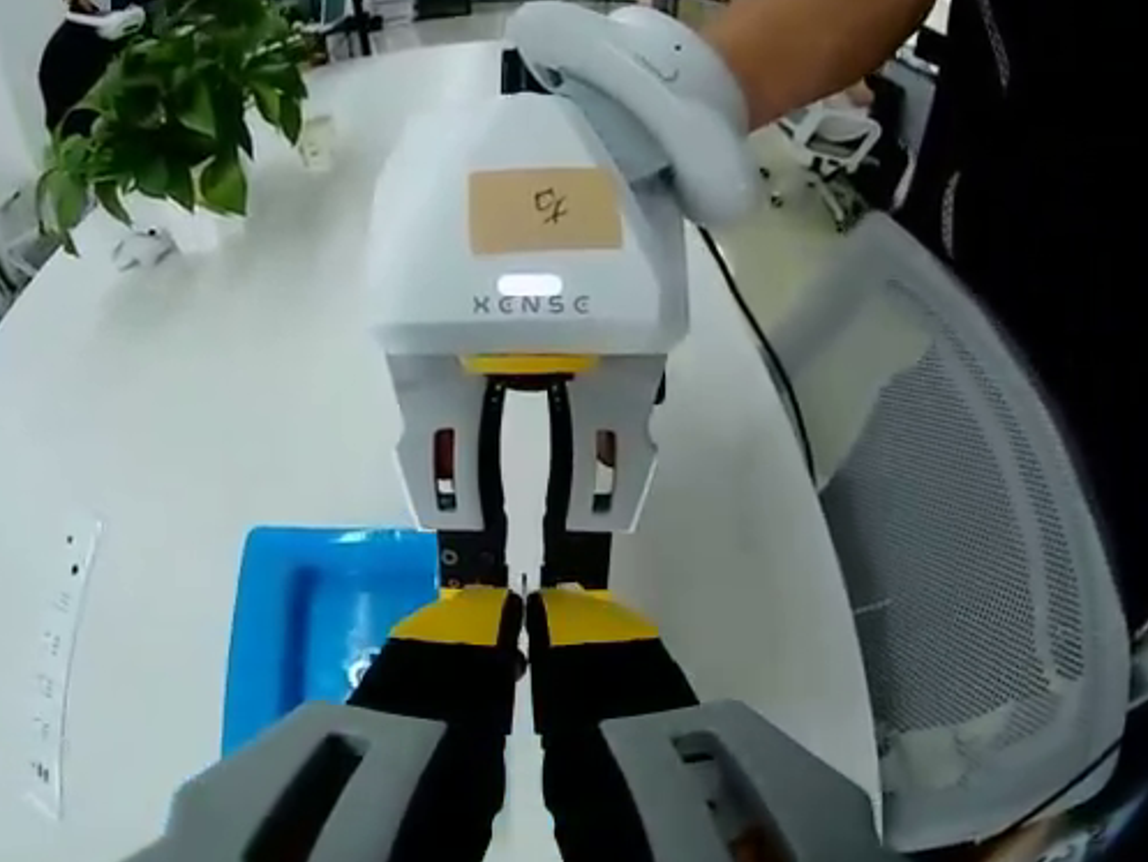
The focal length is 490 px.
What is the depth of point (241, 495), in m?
0.31
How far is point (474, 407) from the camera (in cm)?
14.5
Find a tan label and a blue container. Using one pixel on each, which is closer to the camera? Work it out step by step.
Tan label: at (527, 206), depth ≈ 7.9 cm
Blue container: at (322, 592), depth ≈ 26.4 cm
Compare the depths: 7.9 < 26.4
Answer: tan label
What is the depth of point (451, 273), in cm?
8.0
